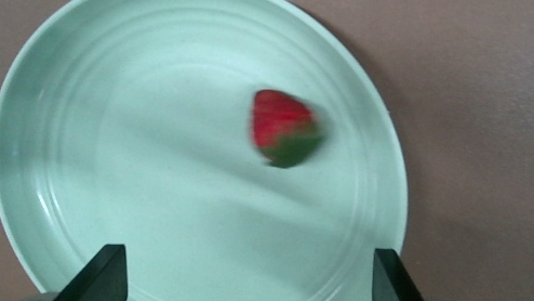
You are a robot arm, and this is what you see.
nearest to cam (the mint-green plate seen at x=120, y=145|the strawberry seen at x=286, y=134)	strawberry
